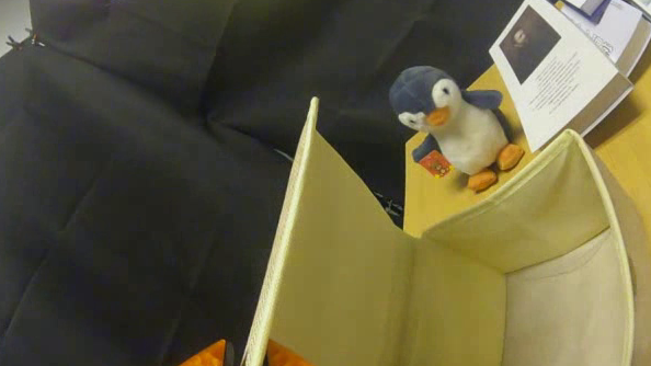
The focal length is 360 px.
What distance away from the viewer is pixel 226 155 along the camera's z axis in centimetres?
95.4

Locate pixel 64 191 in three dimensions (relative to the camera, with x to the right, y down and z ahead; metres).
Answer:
(-0.607, 0.015, 0.684)

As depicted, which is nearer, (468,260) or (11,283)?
(468,260)

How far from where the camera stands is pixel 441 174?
0.58 metres

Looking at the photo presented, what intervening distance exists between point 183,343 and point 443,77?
2.454 feet

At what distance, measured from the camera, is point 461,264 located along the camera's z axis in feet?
1.11

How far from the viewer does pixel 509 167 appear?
49.8 cm

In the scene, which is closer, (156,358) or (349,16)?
(156,358)

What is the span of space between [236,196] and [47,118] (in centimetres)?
58.9

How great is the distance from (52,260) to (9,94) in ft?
2.01

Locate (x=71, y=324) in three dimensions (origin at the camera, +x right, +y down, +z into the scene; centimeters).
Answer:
(-50.4, 33.8, 54.7)

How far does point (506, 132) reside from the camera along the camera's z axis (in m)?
0.51

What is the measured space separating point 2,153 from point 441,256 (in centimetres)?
97.8

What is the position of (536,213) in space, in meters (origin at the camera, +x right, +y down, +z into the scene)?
(0.196, 0.027, 0.289)

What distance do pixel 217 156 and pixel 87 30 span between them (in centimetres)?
61.8

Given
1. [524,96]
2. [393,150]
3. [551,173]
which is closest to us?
[551,173]

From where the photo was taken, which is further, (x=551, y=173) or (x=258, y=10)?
(x=258, y=10)

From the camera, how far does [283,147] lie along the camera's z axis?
1.07m

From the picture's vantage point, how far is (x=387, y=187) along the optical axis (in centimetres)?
112.8

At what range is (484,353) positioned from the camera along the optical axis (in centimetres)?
30.2

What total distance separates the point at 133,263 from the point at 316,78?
2.188ft

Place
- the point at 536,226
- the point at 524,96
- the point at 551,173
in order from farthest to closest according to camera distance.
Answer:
the point at 524,96, the point at 536,226, the point at 551,173

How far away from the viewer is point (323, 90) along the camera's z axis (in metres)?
0.89
